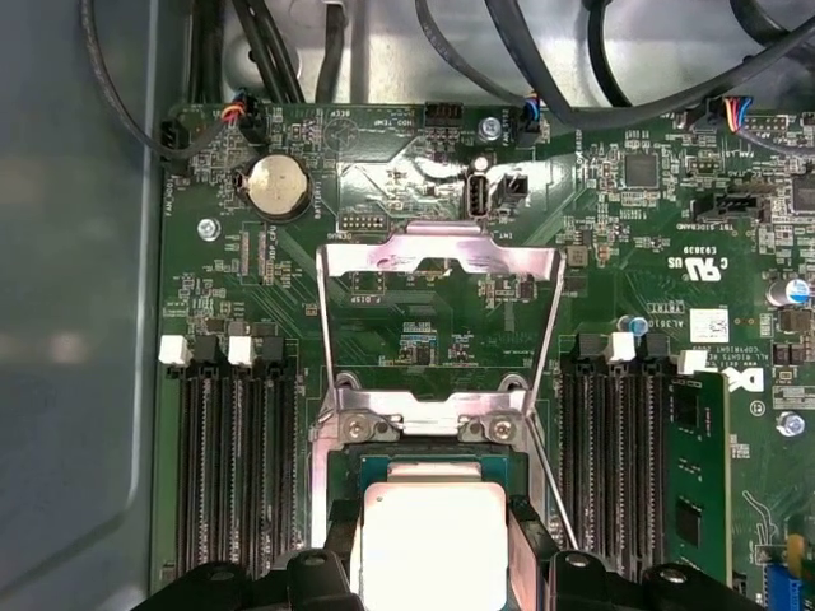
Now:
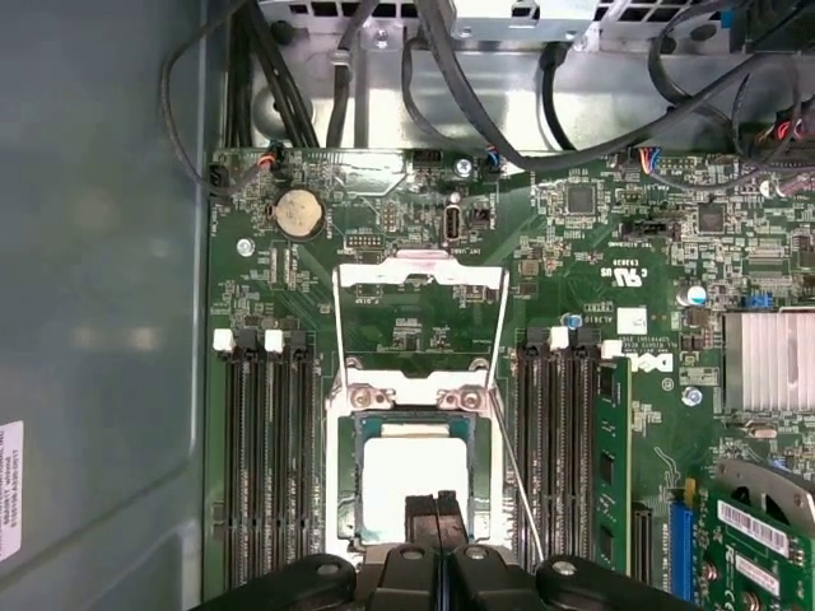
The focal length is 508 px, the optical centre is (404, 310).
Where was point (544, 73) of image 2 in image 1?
[590, 13]
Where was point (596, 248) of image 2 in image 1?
[661, 232]
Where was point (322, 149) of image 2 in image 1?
[309, 105]
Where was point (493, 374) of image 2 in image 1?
[534, 395]
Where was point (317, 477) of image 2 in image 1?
[300, 531]
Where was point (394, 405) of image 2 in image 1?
[401, 436]
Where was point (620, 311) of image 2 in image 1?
[694, 312]
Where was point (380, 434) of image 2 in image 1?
[386, 476]
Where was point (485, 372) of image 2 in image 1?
[523, 392]
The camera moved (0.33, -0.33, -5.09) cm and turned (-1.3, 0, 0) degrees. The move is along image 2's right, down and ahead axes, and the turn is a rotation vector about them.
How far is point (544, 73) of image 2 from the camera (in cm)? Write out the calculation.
Match in image 1: (590, 13)
Lens distortion: small
With the camera's turn undone = (590, 13) rotated by (1.3, 0, 0) degrees = (593, -3)
Parallax in y = -3 − 73 = -76 px
Pixels from centre = -3 − 310 = -313 px
Depth = (focal length × move down − pixels from centre × move ahead) ÷ parallax = (508 × (-0.33) − (-313) × (-5.09)) ÷ (-76) = (-167.64 − 1593.17) ÷ (-76) = -1760.81 ÷ (-76) = 23.2 cm
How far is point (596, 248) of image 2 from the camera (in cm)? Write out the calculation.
Match in image 1: (661, 232)
Lens distortion: small
With the camera's turn undone = (661, 232) rotated by (1.3, 0, 0) degrees = (662, 220)
Parallax in x = 662 − 596 = 66 px
Pixels from centre = 662 − 404 = 258 px
Depth = (focal length × move right − pixels from centre × move ahead) ÷ parallax = (508 × 0.33 − 258 × (-5.09)) ÷ 66 = (167.64 − (-1313.22)) ÷ 66 = 1480.86 ÷ 66 = 22.4 cm
